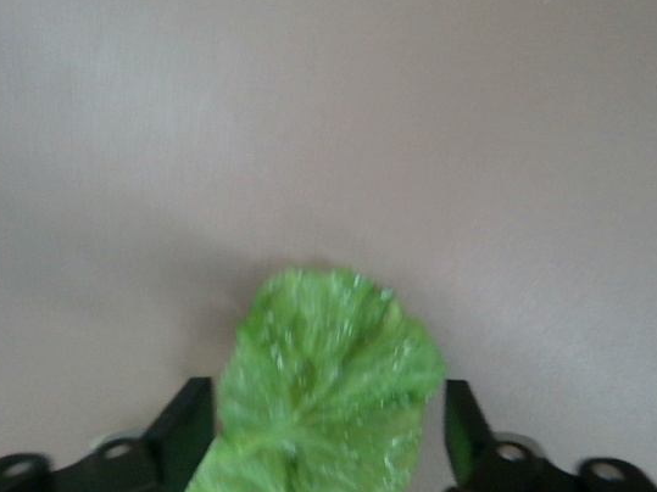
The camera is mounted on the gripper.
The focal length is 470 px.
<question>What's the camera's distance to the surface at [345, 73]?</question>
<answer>About 23.6 centimetres.</answer>
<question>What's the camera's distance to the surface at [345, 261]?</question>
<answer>About 24.5 centimetres.</answer>
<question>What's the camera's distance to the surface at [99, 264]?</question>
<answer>About 23.0 centimetres.</answer>
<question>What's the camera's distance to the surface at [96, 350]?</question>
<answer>About 23.3 centimetres.</answer>
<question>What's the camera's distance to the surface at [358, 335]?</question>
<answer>About 24.0 centimetres.</answer>
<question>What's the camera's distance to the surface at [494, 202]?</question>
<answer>About 25.2 centimetres.</answer>
